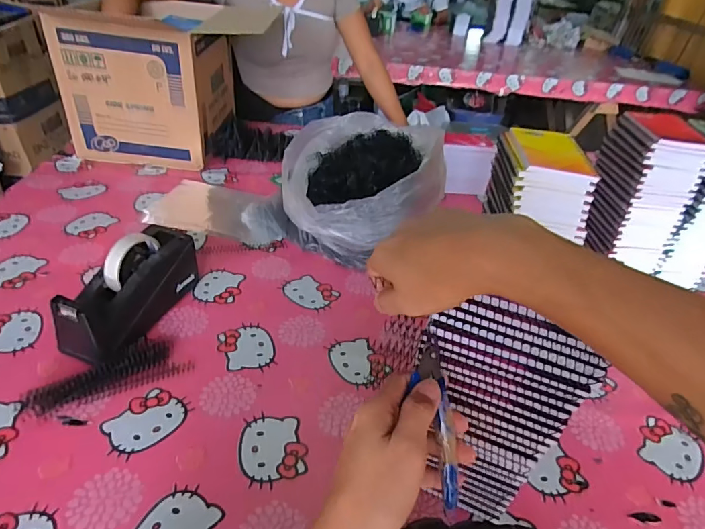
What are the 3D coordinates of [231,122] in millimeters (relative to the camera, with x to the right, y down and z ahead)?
(-318, -373, 1189)

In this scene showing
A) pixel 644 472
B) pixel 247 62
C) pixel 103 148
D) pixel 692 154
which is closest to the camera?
pixel 644 472

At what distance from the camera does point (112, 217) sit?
87.7 centimetres

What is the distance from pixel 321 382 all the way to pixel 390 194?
309 mm

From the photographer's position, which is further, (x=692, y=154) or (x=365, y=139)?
(x=365, y=139)

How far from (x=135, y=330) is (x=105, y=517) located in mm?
242

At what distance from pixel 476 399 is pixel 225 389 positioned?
1.085 feet

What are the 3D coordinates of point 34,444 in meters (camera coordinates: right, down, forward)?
(-0.349, 0.197, 0.497)

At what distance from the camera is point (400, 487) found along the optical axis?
0.893 ft

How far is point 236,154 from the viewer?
1121mm

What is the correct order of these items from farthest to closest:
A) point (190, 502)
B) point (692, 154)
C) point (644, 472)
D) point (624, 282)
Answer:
1. point (692, 154)
2. point (644, 472)
3. point (190, 502)
4. point (624, 282)

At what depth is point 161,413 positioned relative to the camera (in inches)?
21.28

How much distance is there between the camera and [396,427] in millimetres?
293

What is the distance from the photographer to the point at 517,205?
536 millimetres

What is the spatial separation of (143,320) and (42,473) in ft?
0.70

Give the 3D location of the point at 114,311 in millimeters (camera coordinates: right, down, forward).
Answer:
(-303, 59, 576)

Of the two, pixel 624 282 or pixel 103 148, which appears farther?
pixel 103 148

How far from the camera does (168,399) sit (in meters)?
0.56

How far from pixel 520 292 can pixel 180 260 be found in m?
0.55

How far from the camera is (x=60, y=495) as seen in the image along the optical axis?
1.497ft

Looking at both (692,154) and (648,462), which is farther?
(692,154)

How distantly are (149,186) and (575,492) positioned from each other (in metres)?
0.94

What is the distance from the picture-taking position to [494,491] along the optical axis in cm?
45.2
